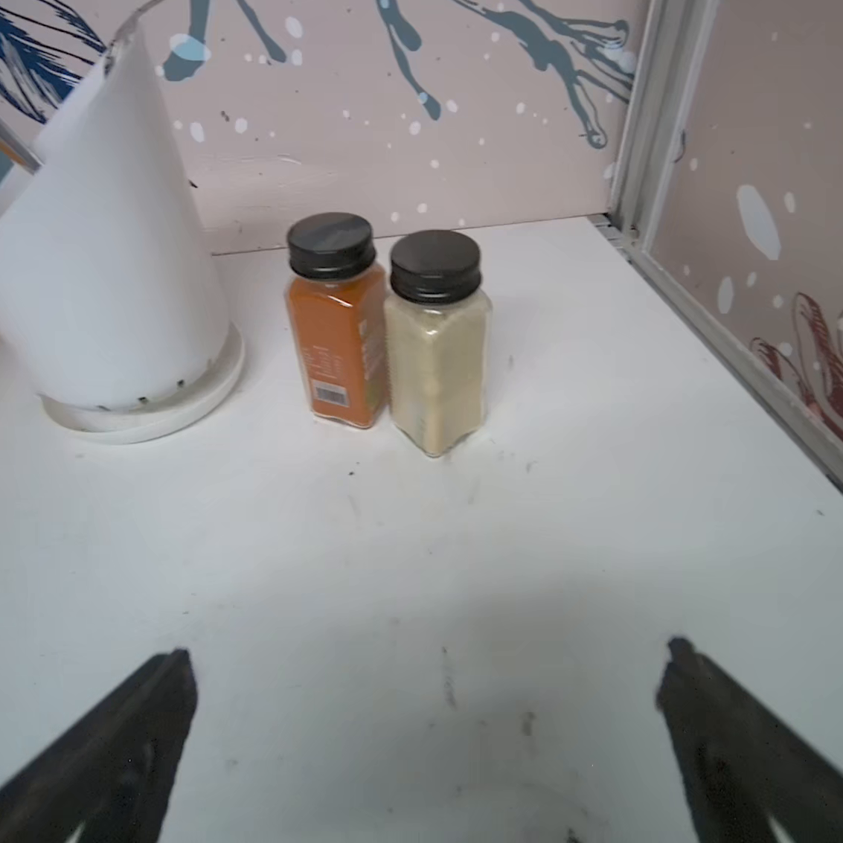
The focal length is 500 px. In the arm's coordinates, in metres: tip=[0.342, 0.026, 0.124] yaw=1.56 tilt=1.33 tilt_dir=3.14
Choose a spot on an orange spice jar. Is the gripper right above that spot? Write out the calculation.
Orange spice jar: pixel (336, 328)
Going straight down, the gripper lands at: (422, 831)
Offset right in the image ≈ -0.046 m
Offset up in the image ≈ 0.177 m
Image right, in the arm's axes = (cos(yaw), sin(yaw)) = (cos(1.56), sin(1.56)) = (0.011, 1.000)
Image up, in the arm's axes = (-sin(yaw), cos(yaw)) = (-1.000, 0.011)
Move = offset right × image right + offset up × image up = -0.046 × (0.011, 1.000) + 0.177 × (-1.000, 0.011) = (-0.178, -0.044) m
New position = tip + move = (0.342, 0.026) + (-0.178, -0.044) = (0.164, -0.018) m
Length of the move = √((-0.178)² + (-0.044)²) = 0.183 m
Lined up (within 0.02 m)? 0.183 ≥ 0.02, so no
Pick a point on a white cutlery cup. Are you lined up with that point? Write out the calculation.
White cutlery cup: pixel (108, 282)
Going straight down, the gripper lands at: (422, 831)
Offset right in the image ≈ -0.158 m
Offset up in the image ≈ 0.180 m
Image right, in the arm's axes = (cos(yaw), sin(yaw)) = (cos(1.56), sin(1.56)) = (0.011, 1.000)
Image up, in the arm's axes = (-sin(yaw), cos(yaw)) = (-1.000, 0.011)
Move = offset right × image right + offset up × image up = -0.158 × (0.011, 1.000) + 0.180 × (-1.000, 0.011) = (-0.182, -0.156) m
New position = tip + move = (0.342, 0.026) + (-0.182, -0.156) = (0.160, -0.130) m
Length of the move = √((-0.182)² + (-0.156)²) = 0.240 m
Lined up (within 0.02 m)? 0.240 ≥ 0.02, so no
